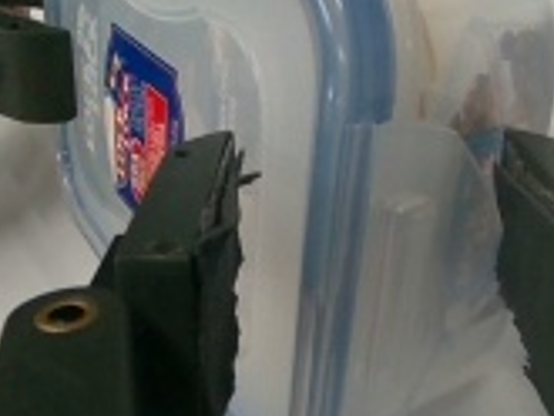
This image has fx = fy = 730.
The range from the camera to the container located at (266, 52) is 9 cm.
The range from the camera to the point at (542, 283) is 9 cm.
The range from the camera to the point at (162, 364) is 7 cm.
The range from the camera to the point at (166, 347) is 7 cm.
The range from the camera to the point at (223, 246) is 8 cm.
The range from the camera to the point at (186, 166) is 9 cm.
